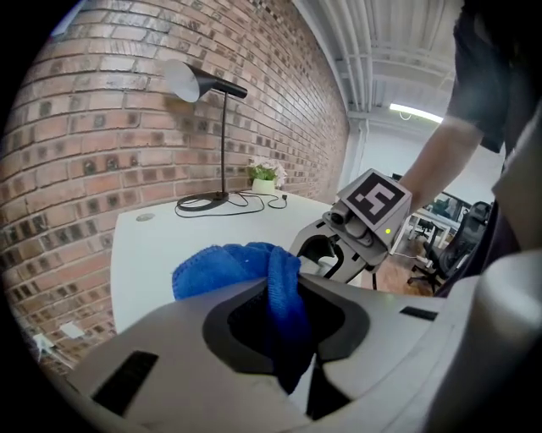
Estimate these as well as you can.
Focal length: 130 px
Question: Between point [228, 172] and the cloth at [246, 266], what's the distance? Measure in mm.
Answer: 568 millimetres

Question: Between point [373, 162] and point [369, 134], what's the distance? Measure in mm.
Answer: 771 millimetres

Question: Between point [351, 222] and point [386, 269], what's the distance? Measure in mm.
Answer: 1664 millimetres

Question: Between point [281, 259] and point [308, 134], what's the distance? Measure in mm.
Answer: 1308 millimetres

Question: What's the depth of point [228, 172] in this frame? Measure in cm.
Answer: 57.0 centimetres

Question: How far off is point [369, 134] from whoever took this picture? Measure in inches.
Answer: 103.2 inches

